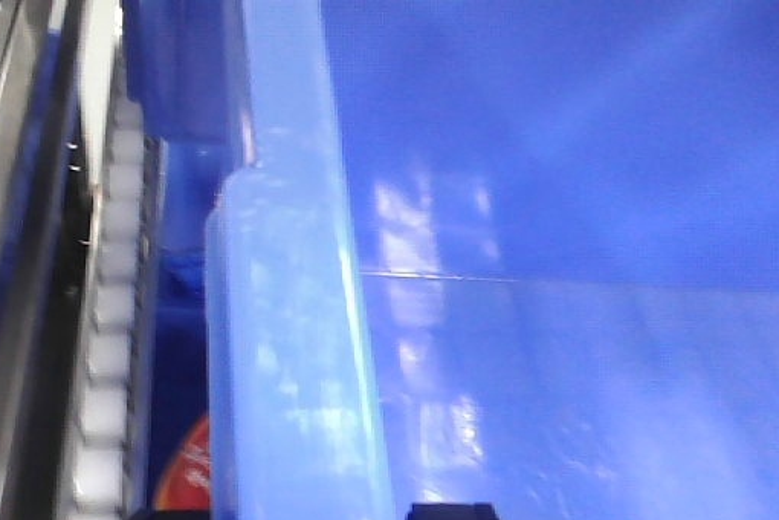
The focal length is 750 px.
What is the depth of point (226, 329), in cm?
11.2
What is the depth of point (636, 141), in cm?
26.8
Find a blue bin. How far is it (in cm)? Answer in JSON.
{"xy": [301, 383], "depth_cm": 10.5}
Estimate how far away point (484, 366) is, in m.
0.317
